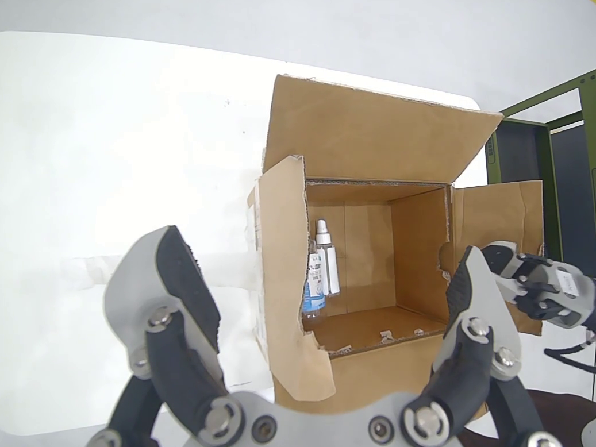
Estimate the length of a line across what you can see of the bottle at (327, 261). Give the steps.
True size: about 13.8 cm
Opposite edges: (320, 219), (333, 295)
Size in pixels = sqrt((333 - 320)^2 + (295 - 219)^2) = 77 px
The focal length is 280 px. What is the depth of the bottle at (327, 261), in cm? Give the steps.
Depth = focal length * true size / size in pixels = 280 * 13.8 / 77 = 50.2 cm
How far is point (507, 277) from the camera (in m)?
0.335
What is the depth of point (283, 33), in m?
1.118
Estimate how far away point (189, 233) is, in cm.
44.1
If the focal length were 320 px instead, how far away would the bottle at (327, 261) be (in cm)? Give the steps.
Depth = focal length * true size / size in pixels = 320 * 13.8 / 77 = 57.4 cm
